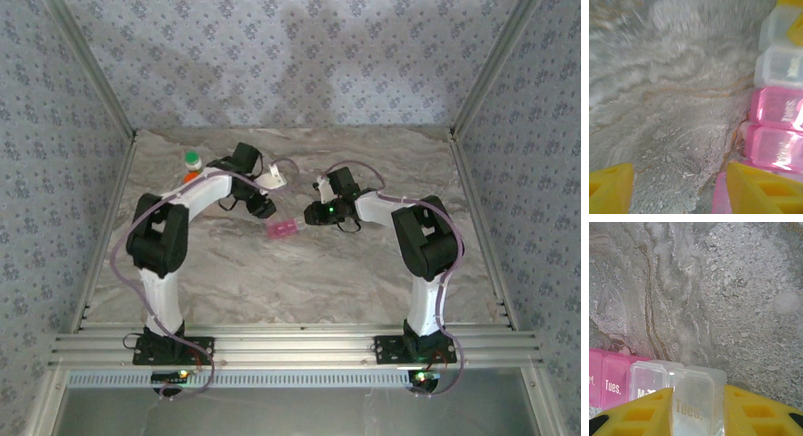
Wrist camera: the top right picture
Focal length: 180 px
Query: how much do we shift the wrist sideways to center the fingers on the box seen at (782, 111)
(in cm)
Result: Roughly 7.2 centimeters to the right for the box seen at (782, 111).
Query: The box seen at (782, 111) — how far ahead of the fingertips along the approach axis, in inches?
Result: That'd be 1.6 inches.
